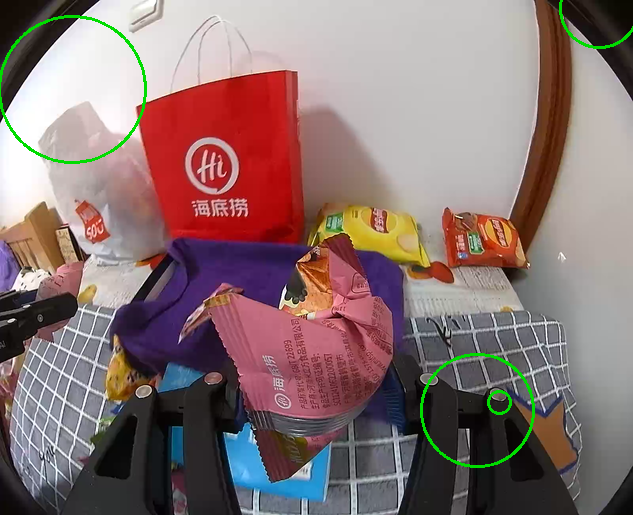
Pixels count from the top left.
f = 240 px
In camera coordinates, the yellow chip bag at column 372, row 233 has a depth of 361 millimetres.
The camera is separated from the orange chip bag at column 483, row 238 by 364 millimetres.
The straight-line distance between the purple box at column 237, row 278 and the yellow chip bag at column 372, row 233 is 209 millimetres.
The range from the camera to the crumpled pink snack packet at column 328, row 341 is 73 millimetres.
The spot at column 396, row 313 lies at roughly 257 millimetres from the camera.
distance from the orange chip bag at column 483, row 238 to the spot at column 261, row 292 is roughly 381 millimetres
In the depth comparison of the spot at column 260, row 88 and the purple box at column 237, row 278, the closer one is the spot at column 260, row 88.
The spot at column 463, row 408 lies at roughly 61 millimetres from the camera.
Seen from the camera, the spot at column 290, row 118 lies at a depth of 245 millimetres.
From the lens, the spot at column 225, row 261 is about 353 millimetres away.
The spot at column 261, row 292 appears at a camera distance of 317 millimetres.
